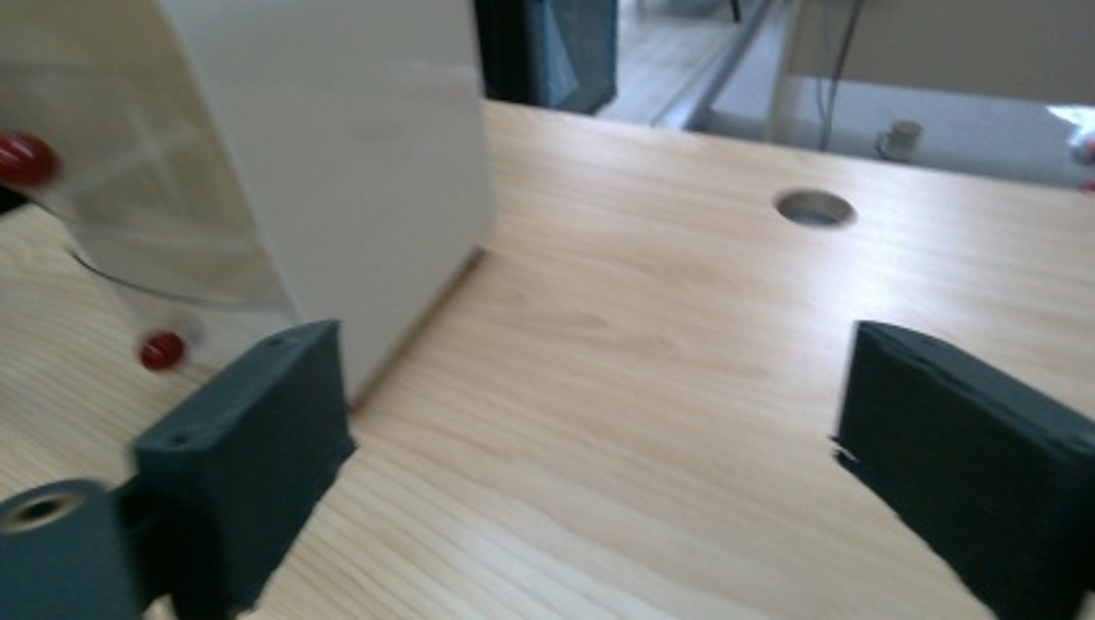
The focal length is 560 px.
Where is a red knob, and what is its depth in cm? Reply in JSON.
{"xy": [29, 158], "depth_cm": 18.9}
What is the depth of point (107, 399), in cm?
28.6
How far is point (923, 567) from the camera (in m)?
0.198
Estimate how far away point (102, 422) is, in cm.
27.5
